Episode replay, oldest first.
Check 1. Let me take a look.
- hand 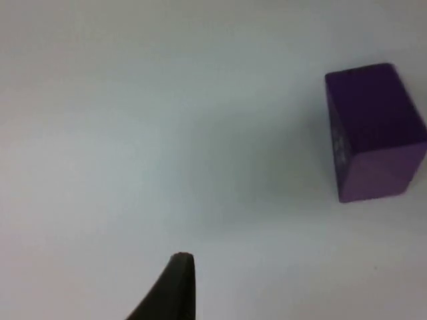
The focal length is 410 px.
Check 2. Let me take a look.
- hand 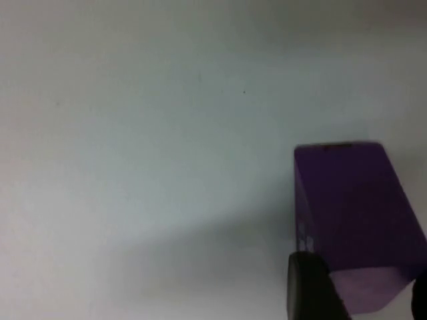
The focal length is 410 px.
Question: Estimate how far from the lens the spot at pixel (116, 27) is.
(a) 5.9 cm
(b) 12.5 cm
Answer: (b) 12.5 cm

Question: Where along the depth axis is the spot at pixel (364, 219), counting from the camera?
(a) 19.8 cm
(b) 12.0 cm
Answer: (b) 12.0 cm

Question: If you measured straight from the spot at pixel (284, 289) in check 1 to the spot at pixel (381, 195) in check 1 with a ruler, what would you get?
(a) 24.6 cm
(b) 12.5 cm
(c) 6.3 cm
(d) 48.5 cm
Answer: (c) 6.3 cm

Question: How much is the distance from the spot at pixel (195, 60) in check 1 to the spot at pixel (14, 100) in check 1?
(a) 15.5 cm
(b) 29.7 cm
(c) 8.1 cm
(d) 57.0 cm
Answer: (c) 8.1 cm

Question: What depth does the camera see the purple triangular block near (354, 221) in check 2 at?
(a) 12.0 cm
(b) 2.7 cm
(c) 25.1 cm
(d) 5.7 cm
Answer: (a) 12.0 cm

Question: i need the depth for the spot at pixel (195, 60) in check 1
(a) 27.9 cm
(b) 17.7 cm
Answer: (b) 17.7 cm

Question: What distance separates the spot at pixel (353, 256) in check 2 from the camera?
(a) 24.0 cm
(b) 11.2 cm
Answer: (b) 11.2 cm

